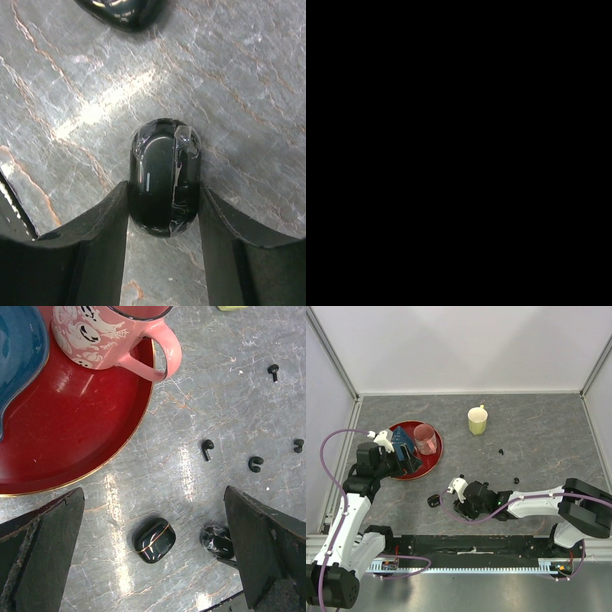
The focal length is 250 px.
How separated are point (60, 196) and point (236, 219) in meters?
0.118

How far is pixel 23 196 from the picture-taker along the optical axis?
169 millimetres

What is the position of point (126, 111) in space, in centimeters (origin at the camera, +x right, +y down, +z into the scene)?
(-1.6, -2.5, 15.3)

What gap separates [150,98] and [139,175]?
4.8cm

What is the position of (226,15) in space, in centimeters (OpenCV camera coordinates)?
(4.2, -7.9, 13.9)

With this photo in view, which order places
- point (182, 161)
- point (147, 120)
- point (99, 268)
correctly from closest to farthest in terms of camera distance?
point (99, 268) < point (182, 161) < point (147, 120)

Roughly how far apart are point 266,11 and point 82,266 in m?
0.154

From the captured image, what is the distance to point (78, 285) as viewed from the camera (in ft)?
0.202

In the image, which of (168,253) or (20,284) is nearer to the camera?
(20,284)

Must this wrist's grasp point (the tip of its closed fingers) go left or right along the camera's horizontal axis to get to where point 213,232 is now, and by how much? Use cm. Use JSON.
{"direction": "right", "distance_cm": 1.7}

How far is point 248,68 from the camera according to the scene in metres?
0.140

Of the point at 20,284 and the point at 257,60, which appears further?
the point at 257,60

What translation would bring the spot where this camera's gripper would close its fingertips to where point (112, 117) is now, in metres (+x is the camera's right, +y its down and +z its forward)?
(-0.032, -0.043, 0.006)

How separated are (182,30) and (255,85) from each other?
0.053m

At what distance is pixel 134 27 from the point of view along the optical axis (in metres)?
0.134

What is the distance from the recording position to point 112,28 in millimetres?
150

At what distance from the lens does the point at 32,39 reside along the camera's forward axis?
15.7 centimetres

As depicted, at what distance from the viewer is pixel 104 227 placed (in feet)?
0.283

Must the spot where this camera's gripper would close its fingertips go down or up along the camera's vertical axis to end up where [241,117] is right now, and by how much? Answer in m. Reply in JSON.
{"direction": "up", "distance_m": 0.042}

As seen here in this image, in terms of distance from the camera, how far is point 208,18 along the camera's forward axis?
141 millimetres

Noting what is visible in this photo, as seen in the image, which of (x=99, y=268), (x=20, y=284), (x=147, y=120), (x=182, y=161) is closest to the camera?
(x=20, y=284)

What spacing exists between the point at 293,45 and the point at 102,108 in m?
0.117

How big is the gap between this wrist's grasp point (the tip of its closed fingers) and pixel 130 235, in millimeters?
40

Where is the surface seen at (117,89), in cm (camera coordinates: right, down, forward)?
(-2.2, -3.8, 15.3)

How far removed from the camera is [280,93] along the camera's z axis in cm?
13.9

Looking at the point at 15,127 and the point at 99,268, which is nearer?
the point at 99,268

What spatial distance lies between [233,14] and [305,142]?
0.280 feet
